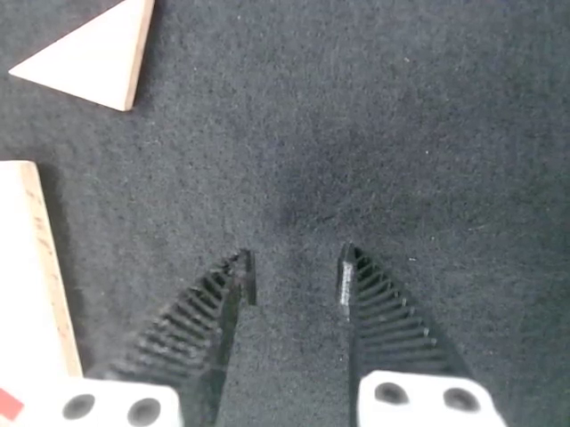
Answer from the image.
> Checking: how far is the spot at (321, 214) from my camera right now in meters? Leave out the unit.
0.129
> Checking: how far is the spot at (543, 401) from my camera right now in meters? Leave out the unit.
0.141
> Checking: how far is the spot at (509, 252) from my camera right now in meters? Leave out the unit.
0.128
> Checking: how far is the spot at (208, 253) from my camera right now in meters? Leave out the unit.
0.135
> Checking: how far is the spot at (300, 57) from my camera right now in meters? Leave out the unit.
0.118
